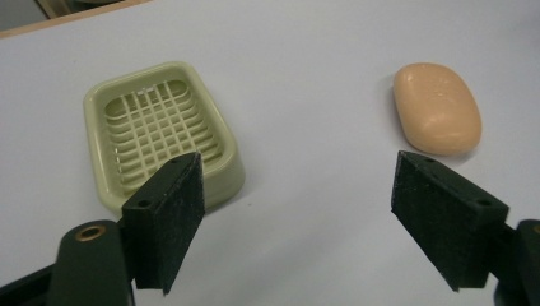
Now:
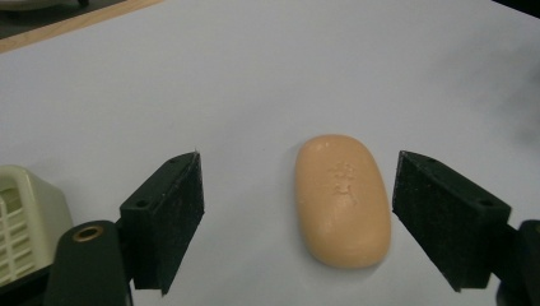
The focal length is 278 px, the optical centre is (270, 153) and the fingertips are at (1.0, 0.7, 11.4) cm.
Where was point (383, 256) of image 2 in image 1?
[475, 146]
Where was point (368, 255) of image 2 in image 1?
[462, 143]
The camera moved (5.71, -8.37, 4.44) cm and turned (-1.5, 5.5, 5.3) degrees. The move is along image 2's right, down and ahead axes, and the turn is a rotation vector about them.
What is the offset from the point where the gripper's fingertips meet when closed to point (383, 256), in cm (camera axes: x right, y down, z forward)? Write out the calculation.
Match in image 1: (475, 146)
Lens distortion: small
Corrected for the turn = (475, 146) rotated by (1.5, -5.5, -5.3) degrees = (435, 123)
Parallax in y = 123 - 256 = -133 px
Pixels from centre = 123 - 153 = -30 px
Depth = (focal length * move down - pixels from centre * move ahead) / parallax = (278 * (-8.37) - (-30) * 4.44) / (-133) = (-2326.86 - (-133.2)) / (-133) = -2193.66 / (-133) = 16.5 cm
Right of the camera = (x - centre x) * depth / focal length = (383 - 270) * 16.5 / 278 = 6.7 cm
Down from the camera = (y - centre y) * depth / focal length = (256 - 153) * 16.5 / 278 = 6.1 cm
Offset = (right, down, depth) - fingertips = (6.7, 6.1, 16.5) - (1.0, 0.7, 11.4) = (5.7, 5.4, 5.1) cm
Is that point where the fingertips would close? no
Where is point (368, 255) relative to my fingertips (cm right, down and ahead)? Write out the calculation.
Match in image 1: (462, 143)
Lens distortion: small
Corrected for the turn = (462, 143) rotated by (1.5, -5.5, -5.3) degrees = (423, 121)
Parallax in y = 121 - 255 = -134 px
Pixels from centre = 121 - 153 = -32 px
Depth = (focal length * move down - pixels from centre * move ahead) / parallax = (278 * (-8.37) - (-32) * 4.44) / (-134) = (-2326.86 - (-142.08)) / (-134) = -2184.78 / (-134) = 16.3 cm
Right of the camera = (x - centre x) * depth / focal length = (368 - 270) * 16.3 / 278 = 5.7 cm
Down from the camera = (y - centre y) * depth / focal length = (255 - 153) * 16.3 / 278 = 6.0 cm
Offset = (right, down, depth) - fingertips = (5.7, 6.0, 16.3) - (1.0, 0.7, 11.4) = (4.7, 5.3, 4.9) cm
Is that point where the fingertips would close? no
